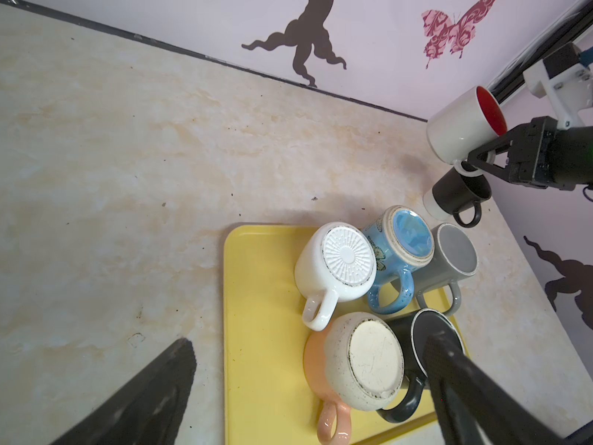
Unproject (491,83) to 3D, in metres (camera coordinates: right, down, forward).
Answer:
(0.597, -0.397, 0.713)

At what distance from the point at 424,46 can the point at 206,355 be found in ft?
2.492

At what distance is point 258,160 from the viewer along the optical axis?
17.25 inches

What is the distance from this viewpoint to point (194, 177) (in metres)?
0.382

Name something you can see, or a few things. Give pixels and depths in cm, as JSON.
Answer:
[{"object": "black mug", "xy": [456, 193], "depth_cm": 47.6}, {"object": "yellow tray", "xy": [256, 308], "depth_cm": 32.9}]

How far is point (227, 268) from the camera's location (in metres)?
0.337

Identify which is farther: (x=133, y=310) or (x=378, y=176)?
(x=378, y=176)

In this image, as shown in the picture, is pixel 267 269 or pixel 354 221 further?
pixel 354 221

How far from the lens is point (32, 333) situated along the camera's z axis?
25.4 centimetres

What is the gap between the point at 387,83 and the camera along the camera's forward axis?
656 millimetres

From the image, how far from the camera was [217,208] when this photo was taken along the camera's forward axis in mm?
372

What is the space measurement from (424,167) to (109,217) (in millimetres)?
647

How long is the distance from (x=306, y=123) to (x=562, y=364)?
695 millimetres

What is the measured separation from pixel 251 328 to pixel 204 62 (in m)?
0.480

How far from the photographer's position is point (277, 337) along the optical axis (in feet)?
1.059

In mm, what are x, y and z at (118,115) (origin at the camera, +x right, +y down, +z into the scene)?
(-268, -151, 381)

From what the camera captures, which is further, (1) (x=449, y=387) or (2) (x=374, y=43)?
(2) (x=374, y=43)

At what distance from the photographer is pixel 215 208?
0.372 metres
